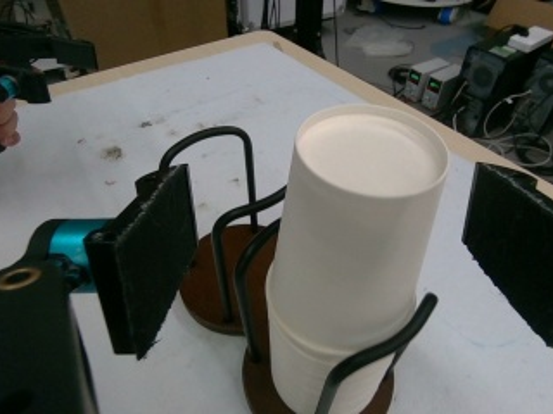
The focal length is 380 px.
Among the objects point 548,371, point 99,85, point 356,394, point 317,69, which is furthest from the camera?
point 317,69

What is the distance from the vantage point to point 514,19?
2.263 metres

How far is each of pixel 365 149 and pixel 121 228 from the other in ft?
0.283

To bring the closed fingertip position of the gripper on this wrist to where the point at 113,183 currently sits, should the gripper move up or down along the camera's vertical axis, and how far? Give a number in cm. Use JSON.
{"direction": "up", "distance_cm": 3.2}

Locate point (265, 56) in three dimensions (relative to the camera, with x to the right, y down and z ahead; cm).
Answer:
(-1.8, -26.3, 65.4)

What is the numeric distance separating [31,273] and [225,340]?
0.794 feet

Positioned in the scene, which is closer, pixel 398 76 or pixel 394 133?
pixel 394 133

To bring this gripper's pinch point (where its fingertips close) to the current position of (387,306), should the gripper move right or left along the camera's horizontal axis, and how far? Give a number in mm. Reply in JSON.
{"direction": "right", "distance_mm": 29}

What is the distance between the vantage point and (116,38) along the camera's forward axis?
181.2cm

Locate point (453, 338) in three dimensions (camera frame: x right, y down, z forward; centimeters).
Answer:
(14.1, 10.5, 28.9)

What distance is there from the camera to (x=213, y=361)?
0.280 metres

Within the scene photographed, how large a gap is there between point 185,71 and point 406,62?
6.540ft

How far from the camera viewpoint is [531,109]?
61.01 inches

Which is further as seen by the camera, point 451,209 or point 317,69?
point 317,69

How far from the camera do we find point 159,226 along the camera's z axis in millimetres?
89

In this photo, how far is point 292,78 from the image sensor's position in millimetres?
598

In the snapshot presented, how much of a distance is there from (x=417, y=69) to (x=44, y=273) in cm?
200.3

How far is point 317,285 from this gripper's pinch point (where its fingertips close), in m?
0.043

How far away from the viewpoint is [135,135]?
48.3 centimetres

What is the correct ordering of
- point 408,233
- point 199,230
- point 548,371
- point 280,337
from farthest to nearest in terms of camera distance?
point 199,230, point 548,371, point 280,337, point 408,233

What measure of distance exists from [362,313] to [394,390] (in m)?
0.153

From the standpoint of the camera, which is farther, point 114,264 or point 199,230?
point 199,230

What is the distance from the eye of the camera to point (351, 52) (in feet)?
7.662

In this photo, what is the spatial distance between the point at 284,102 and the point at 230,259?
0.296 meters

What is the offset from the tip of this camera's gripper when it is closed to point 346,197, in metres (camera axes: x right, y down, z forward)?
(0.006, -0.009, 0.005)

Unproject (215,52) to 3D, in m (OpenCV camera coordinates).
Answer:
(-0.110, -0.280, 0.686)

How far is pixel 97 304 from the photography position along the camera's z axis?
0.314 meters
